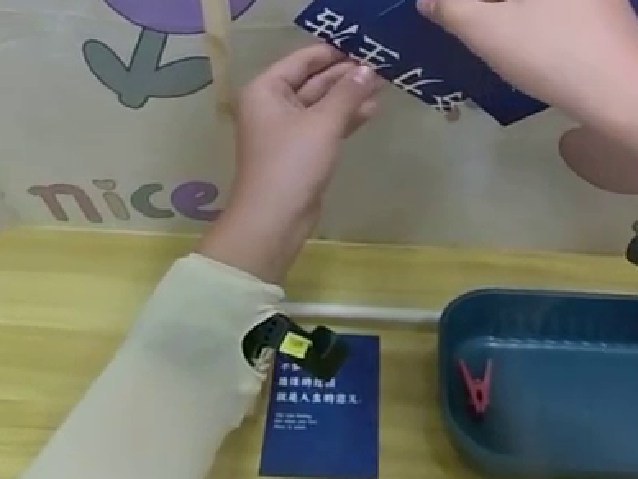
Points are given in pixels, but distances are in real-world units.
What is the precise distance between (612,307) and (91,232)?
52.2cm

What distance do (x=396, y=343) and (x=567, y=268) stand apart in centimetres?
18.4

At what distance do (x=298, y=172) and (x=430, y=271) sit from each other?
0.368m

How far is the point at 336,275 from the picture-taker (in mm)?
777

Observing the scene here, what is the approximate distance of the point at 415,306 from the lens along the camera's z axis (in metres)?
0.743

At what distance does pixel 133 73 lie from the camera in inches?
24.93

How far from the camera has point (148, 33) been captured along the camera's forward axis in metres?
0.592

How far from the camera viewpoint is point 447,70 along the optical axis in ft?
1.700

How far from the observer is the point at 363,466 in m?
0.640

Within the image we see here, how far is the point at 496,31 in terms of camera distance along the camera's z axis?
362mm

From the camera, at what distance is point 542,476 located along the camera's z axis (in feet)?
2.028

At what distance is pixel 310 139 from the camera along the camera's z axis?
438mm

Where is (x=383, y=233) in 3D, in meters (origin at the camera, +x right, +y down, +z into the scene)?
(0.065, -0.008, 0.789)

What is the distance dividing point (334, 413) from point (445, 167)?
25.7cm

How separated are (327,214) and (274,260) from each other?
342 millimetres

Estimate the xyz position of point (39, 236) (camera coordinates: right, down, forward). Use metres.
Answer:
(-0.295, -0.004, 0.814)

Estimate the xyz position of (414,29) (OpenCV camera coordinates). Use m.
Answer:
(0.064, -0.153, 0.489)
